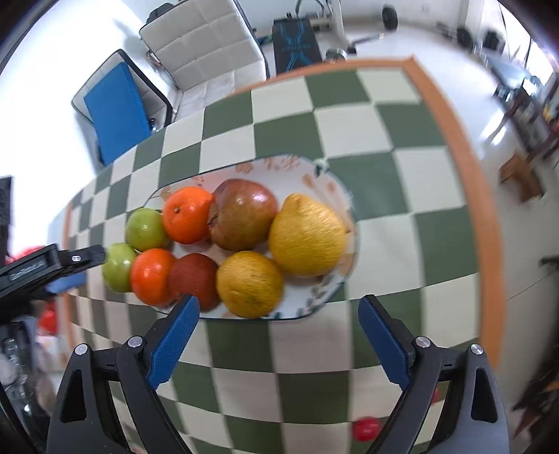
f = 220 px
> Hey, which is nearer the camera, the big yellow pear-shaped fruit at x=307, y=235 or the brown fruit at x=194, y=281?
big yellow pear-shaped fruit
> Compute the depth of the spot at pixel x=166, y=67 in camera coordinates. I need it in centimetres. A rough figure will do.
61
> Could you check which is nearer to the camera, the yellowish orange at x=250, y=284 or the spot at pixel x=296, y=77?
yellowish orange at x=250, y=284
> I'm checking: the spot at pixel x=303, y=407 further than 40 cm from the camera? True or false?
False.
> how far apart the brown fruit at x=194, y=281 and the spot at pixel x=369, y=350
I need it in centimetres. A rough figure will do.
18
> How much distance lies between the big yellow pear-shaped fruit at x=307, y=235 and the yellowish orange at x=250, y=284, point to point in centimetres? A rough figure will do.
5
